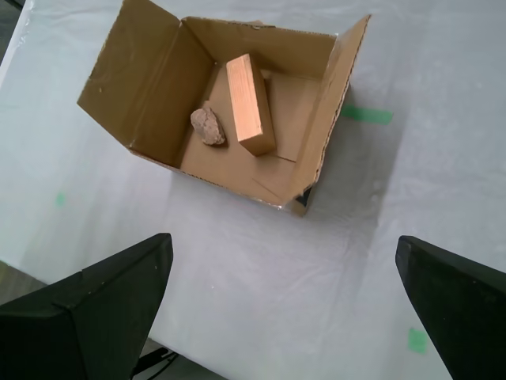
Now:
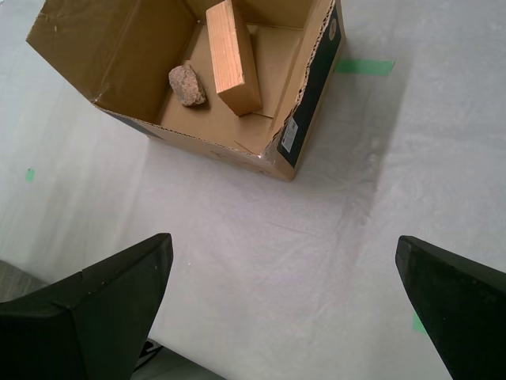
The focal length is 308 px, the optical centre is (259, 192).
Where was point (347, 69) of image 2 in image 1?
[351, 115]
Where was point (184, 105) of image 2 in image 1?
[205, 143]
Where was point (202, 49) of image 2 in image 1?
[219, 90]
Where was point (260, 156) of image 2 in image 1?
[280, 206]
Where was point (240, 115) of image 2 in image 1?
[257, 155]
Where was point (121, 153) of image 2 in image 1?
[146, 184]
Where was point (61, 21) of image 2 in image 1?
[104, 83]
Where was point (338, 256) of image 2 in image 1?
[344, 284]
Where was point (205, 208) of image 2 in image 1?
[226, 237]
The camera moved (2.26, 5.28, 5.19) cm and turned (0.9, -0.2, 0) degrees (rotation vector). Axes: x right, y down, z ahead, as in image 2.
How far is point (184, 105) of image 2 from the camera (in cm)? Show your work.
Match in image 1: (205, 143)
Lens distortion: small
With the camera's turn undone = (205, 143) rotated by (-0.9, 0.2, 0) degrees = (206, 148)
Shift in y = 148 - 105 = 43 px
Pixels from centre = 148 - 192 = -44 px
Depth = (focal length * move down - pixels from centre * move ahead) / shift = (308 * 5.28 - (-44) * 5.19) / 43 = (1626.24 - (-228.36)) / 43 = 1854.6 / 43 = 43.1 cm
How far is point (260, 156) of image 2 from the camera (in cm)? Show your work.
Match in image 1: (280, 206)
Lens distortion: small
With the camera's turn undone = (280, 206) rotated by (-0.9, 0.2, 0) degrees = (281, 211)
Shift in y = 211 - 156 = 55 px
Pixels from centre = 211 - 192 = 19 px
Depth = (focal length * move down - pixels from centre * move ahead) / shift = (308 * 5.28 - 19 * 5.19) / 55 = (1626.24 - 98.61) / 55 = 1527.63 / 55 = 27.8 cm
